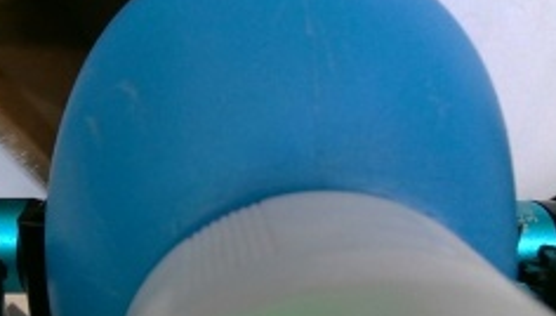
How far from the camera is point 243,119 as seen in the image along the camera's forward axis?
3.27 inches

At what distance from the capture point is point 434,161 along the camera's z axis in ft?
0.294

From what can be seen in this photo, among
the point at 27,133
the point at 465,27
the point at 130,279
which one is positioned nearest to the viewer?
the point at 130,279

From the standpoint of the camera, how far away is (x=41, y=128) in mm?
140

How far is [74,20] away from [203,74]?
0.207 meters

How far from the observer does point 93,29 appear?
0.265m

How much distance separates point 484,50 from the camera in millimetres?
330

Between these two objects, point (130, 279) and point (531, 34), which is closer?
point (130, 279)

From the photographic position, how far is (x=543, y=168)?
367 millimetres

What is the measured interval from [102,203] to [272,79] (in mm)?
35

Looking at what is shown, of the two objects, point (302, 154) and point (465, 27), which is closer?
point (302, 154)

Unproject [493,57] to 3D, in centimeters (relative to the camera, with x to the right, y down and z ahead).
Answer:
(12.8, -6.1, 33.3)

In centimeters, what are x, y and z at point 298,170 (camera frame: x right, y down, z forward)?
(0.3, 0.2, 8.3)

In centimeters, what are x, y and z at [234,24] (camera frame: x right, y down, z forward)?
(-0.8, -2.3, 8.7)

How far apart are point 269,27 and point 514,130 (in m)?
0.306

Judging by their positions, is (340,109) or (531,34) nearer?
(340,109)

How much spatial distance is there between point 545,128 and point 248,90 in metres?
0.323

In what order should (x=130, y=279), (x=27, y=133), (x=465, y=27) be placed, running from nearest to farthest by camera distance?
(x=130, y=279) → (x=27, y=133) → (x=465, y=27)

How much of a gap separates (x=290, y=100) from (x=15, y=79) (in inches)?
3.96

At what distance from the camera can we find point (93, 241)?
0.272ft

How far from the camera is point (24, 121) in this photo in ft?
0.433

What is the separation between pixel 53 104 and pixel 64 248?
0.292 feet

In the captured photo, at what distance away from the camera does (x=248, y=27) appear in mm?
87
